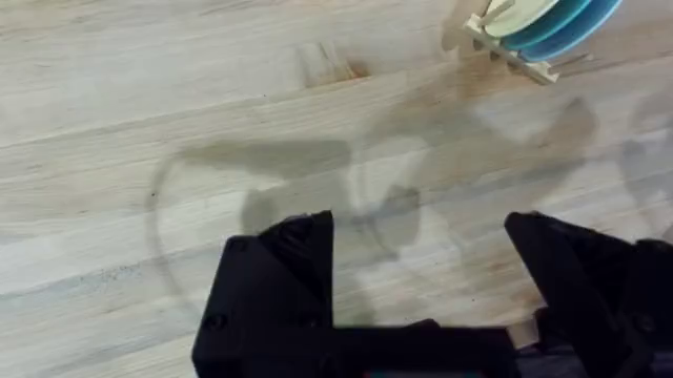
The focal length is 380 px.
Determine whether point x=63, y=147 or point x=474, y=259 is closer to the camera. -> Point x=63, y=147.
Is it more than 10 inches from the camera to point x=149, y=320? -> Yes.
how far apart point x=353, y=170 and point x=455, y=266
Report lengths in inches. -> 6.6 inches.
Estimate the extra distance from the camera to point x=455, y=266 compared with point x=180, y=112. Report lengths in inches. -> 2.5 inches.
